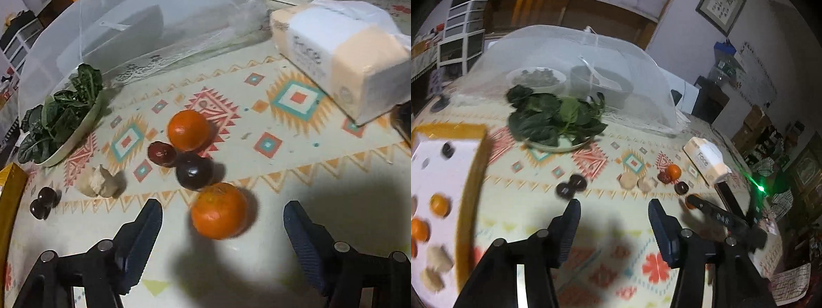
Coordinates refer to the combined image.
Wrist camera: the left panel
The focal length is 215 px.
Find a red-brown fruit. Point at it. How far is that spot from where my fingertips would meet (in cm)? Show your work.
Where the fingertips would meet: pixel (223, 206), depth ≈ 12.9 cm
Red-brown fruit: pixel (161, 153), depth ≈ 17.0 cm
Forward = object depth − fingertip depth = 17.0 − 12.9 = 4.1 cm
Right of the fingertips ≈ -5.0 cm
Down from the fingertips ≈ -3.2 cm
Distance = √(forward² + right² + down²) = √(4.1² + (-5.0)² + (-3.2)²) = 7.2 cm
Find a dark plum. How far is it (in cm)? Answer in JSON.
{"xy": [195, 170], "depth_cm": 14.1}
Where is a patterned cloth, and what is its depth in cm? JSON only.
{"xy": [348, 185], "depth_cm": 12.0}
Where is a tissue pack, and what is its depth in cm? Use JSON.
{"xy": [348, 52], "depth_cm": 11.5}
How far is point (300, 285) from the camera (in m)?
0.095
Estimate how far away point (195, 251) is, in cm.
12.8
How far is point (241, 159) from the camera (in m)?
0.161
